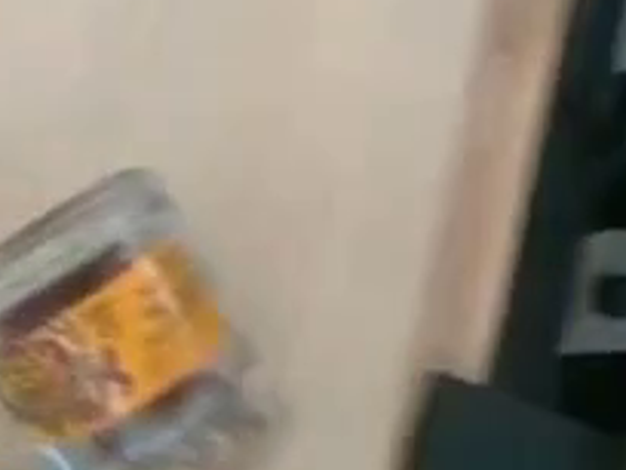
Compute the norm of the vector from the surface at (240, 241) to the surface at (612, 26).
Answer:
Straight line: 115 mm.
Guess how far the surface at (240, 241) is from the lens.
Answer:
I'd estimate 204 mm.
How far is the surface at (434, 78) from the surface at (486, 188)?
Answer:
Approximately 28 mm.
